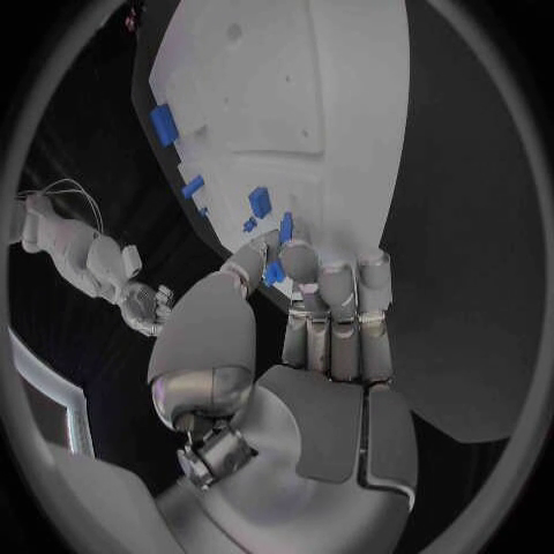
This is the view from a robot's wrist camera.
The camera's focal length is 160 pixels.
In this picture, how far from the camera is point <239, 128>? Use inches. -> 4.4
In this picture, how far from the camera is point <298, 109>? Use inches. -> 2.9
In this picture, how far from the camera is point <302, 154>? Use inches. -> 3.9
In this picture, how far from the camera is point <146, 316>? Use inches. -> 10.5
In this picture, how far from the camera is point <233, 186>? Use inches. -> 7.3
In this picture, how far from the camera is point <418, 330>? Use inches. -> 5.0
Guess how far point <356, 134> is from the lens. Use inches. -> 2.7
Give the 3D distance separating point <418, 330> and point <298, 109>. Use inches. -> 7.6
